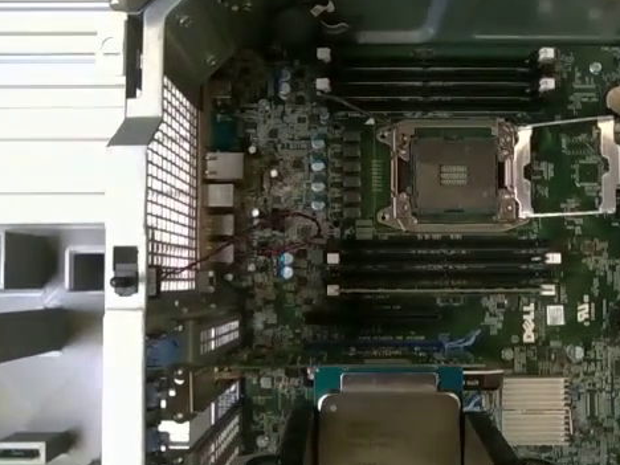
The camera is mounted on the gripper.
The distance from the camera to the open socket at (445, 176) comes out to 13.7 in.
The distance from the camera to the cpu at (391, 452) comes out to 5.9 in.
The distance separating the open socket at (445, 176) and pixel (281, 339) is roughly 6.1 in.
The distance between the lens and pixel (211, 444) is 10.7 in.
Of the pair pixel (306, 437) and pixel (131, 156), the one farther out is pixel (131, 156).
